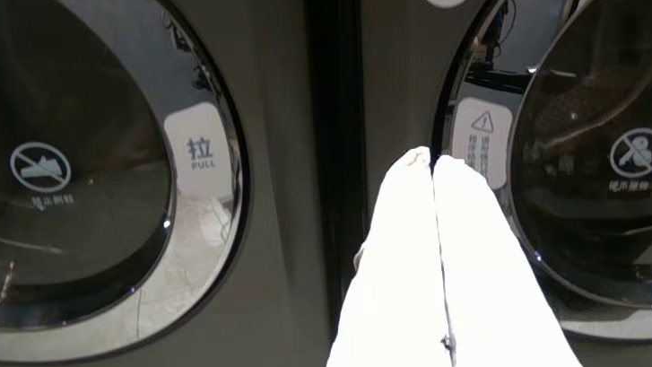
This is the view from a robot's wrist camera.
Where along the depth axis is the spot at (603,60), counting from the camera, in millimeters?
Roughly 516 millimeters.
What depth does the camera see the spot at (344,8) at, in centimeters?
Roughly 54.0 centimeters.
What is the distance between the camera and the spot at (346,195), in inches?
Roughly 26.3 inches.
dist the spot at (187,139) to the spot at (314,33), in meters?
Roughly 0.154 meters.
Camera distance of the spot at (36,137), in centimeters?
Roughly 58.3 centimeters.
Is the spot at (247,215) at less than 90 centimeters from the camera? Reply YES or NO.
YES.
